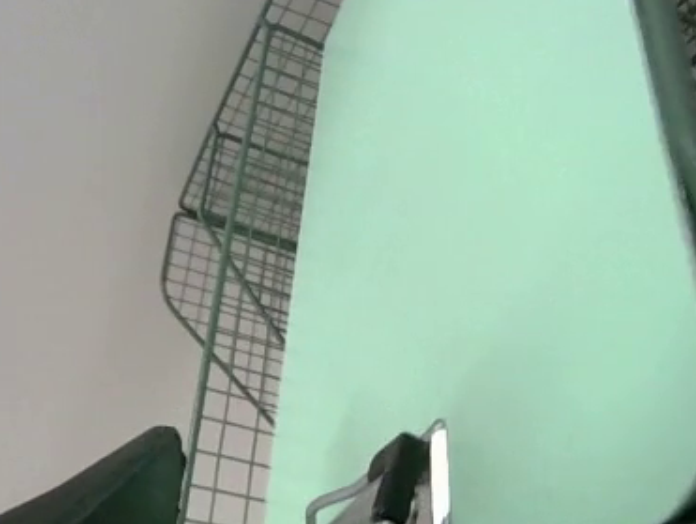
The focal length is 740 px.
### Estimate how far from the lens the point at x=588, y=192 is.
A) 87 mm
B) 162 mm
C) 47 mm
A

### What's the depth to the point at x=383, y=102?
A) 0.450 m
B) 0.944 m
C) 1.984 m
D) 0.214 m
D

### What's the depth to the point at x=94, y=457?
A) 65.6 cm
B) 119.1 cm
A

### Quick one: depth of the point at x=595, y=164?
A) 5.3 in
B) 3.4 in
B

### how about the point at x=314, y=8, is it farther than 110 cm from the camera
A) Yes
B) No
B

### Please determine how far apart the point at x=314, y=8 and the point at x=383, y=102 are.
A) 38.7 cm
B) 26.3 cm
B

